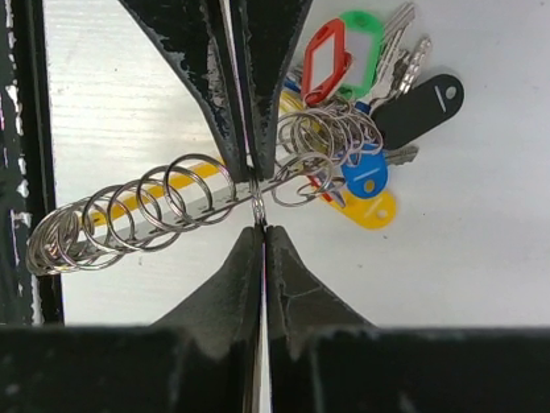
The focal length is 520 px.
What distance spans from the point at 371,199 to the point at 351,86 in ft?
0.189

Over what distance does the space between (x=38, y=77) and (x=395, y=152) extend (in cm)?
17.5

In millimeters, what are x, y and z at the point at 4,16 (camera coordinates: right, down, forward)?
(-125, -88, 231)

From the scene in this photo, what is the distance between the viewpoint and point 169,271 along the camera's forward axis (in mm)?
279

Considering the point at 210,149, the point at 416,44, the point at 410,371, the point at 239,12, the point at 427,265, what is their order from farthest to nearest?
the point at 427,265 → the point at 210,149 → the point at 416,44 → the point at 239,12 → the point at 410,371

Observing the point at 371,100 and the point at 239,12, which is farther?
the point at 371,100

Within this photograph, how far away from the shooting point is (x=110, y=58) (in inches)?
9.36

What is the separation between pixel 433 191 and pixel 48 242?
182mm

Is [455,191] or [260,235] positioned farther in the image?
[455,191]

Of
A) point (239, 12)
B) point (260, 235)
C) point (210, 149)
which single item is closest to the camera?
point (239, 12)

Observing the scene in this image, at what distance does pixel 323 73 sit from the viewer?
227 mm

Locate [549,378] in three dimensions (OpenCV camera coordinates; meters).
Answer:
(0.017, 0.011, 0.032)

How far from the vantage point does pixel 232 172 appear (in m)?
0.135

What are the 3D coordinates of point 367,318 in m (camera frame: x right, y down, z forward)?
(0.051, 0.061, 0.286)

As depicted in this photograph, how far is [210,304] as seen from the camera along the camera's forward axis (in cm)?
8.9

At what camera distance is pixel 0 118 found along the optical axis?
0.248 m

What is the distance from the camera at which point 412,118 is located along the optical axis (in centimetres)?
23.7

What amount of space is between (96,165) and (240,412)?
224mm

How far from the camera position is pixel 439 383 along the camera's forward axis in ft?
0.106

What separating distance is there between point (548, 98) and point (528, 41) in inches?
1.14

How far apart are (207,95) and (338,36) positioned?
0.431 ft

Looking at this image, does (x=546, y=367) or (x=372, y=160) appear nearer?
(x=546, y=367)

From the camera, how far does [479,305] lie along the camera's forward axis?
0.282m
